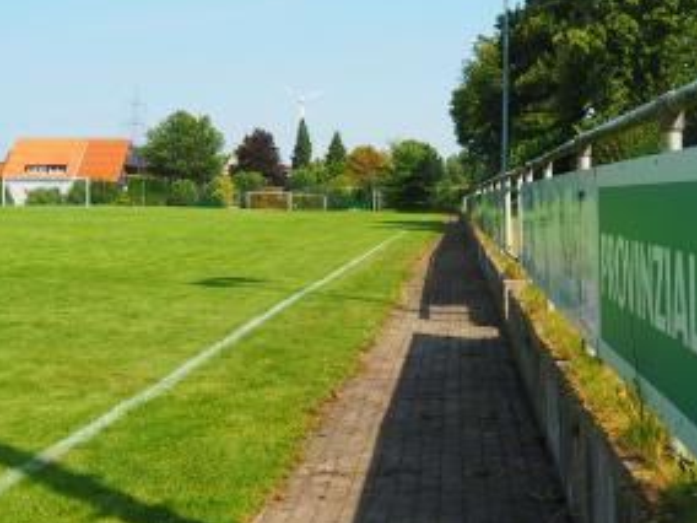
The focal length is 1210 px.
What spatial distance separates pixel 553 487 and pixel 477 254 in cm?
1946

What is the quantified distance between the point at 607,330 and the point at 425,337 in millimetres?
8180

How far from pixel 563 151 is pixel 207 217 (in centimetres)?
5750

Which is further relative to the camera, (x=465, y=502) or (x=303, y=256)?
(x=303, y=256)

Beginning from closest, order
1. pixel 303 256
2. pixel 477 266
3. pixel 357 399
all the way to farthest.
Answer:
pixel 357 399, pixel 477 266, pixel 303 256

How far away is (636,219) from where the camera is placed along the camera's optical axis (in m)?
4.64

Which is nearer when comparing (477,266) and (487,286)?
(487,286)

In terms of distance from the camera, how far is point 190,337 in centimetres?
1337

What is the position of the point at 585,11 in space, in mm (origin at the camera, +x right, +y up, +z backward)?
(8861, 9377, -44544)

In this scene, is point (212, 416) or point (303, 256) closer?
point (212, 416)

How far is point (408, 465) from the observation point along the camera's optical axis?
24.5ft

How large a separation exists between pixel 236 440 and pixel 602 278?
3.07 m

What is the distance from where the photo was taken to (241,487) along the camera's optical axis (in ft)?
22.1

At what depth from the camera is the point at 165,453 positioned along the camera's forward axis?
7532 mm

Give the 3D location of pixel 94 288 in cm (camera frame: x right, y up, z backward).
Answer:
(-396, -41, -1946)

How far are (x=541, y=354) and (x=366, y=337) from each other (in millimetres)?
5773

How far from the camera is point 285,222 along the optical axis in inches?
2362

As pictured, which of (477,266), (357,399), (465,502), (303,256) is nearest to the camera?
(465,502)

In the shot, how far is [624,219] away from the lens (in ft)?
16.3

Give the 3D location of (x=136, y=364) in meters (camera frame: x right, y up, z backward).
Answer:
(-1.93, -0.94, -11.36)

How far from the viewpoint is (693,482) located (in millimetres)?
3895

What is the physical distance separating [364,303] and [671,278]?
13647 mm

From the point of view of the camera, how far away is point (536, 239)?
33.3 ft
